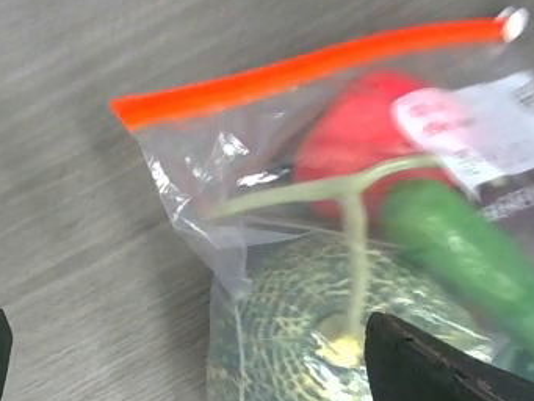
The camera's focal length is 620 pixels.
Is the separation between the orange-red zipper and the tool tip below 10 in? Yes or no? Yes.
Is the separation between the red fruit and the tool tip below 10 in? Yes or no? Yes.
